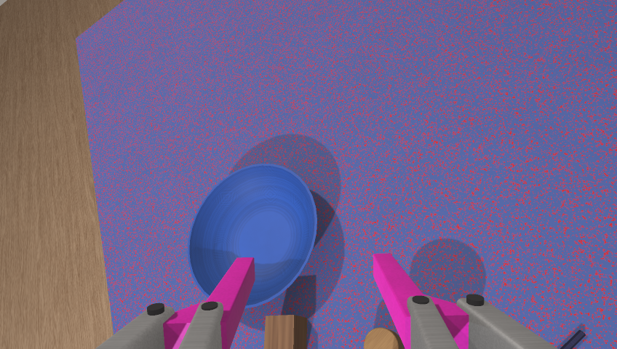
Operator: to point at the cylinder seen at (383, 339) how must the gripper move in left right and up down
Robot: The lateral and vertical move bringing the gripper in line with the cylinder seen at (383, 339) is 70 mm to the right and 149 mm down.
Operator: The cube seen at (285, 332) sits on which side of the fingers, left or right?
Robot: Aligning the TCP with the cube seen at (285, 332) requires a shift to the left.
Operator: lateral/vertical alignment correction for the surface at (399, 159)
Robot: To line the gripper up with the surface at (399, 159), it should move 110 mm to the right and 19 mm up.
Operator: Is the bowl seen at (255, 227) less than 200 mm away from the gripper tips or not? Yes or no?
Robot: No.
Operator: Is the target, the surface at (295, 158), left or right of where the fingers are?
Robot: To grasp the surface at (295, 158), the jaws have to slide left.
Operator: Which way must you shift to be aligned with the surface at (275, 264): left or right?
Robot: For alignment with the surface at (275, 264), the direction of travel is left.
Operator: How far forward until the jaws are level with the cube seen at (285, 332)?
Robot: For the fingertips to be even with the cube seen at (285, 332), the arm must advance 236 mm.
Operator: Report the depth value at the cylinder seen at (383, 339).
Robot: The cylinder seen at (383, 339) appears at a camera distance of 378 mm.
